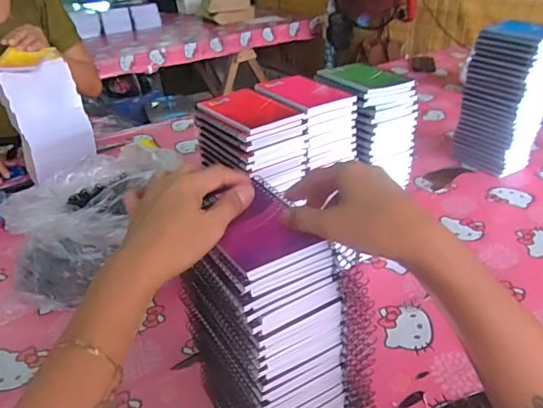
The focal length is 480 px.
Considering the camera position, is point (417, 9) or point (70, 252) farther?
point (417, 9)

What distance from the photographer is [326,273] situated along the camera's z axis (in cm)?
38.8

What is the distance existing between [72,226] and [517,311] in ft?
1.924

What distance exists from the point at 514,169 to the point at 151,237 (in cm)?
89.4

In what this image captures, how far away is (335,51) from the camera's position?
269.7 centimetres

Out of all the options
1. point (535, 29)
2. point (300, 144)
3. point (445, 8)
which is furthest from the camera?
point (445, 8)

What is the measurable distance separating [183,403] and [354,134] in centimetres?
41.2

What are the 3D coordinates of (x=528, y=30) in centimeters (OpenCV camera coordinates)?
(48.4, -32.6, 90.1)

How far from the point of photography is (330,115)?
629 millimetres

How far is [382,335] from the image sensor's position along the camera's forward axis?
0.642m

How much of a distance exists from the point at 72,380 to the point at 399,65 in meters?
1.727

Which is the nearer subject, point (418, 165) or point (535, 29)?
point (535, 29)

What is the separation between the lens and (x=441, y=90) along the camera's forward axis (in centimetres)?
151.3

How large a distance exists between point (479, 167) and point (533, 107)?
16.2cm

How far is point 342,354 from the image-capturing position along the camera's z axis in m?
0.423

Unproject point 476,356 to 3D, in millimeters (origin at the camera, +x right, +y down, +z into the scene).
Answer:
(142, 106, 332)

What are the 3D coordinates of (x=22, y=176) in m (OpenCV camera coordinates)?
(-0.593, -0.065, 1.142)

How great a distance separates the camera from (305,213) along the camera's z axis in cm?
37.9

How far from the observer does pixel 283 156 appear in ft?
1.937

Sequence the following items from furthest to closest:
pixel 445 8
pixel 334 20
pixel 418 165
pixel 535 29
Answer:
pixel 334 20 → pixel 445 8 → pixel 418 165 → pixel 535 29

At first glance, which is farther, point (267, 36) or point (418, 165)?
point (267, 36)

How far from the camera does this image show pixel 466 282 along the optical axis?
12.59 inches

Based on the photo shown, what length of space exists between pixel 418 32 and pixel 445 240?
214.8 centimetres
